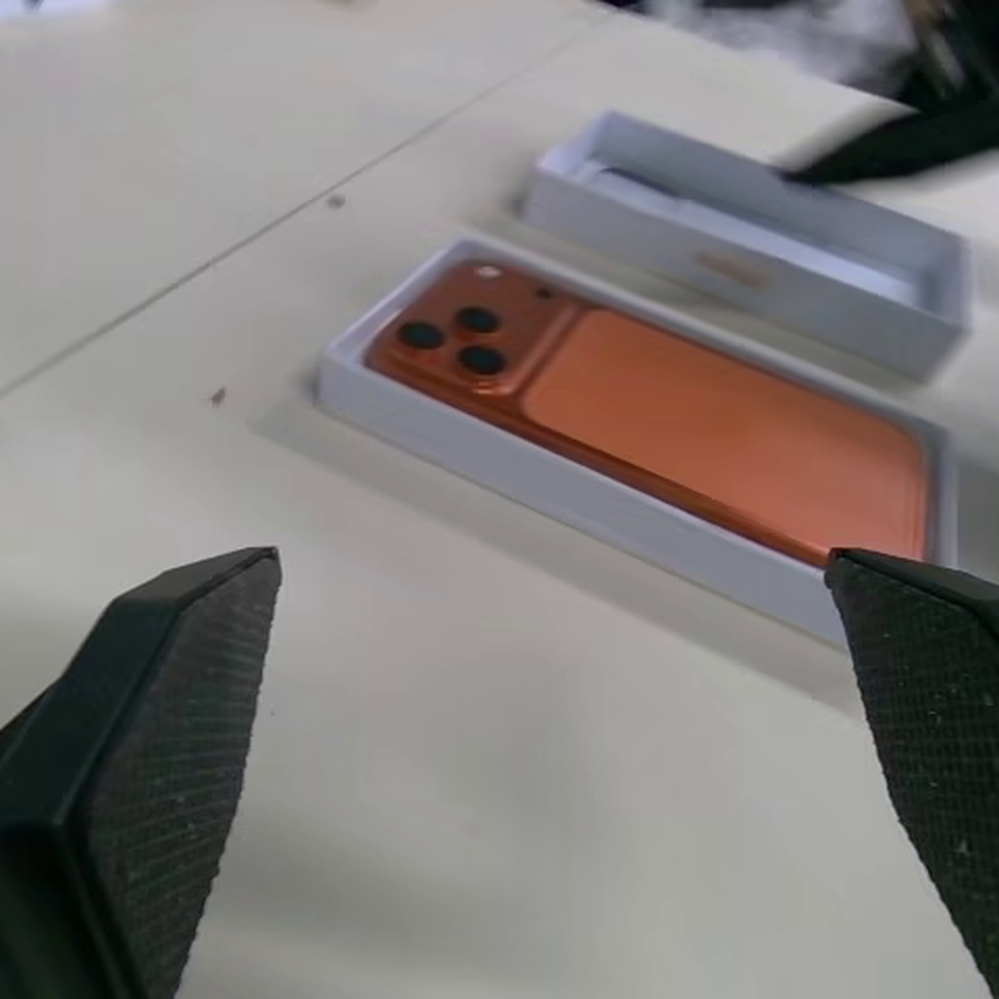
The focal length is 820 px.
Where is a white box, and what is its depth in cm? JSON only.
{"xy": [833, 279], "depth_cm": 31.5}
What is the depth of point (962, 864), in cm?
7.4
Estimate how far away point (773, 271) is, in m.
0.32
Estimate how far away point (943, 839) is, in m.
0.08
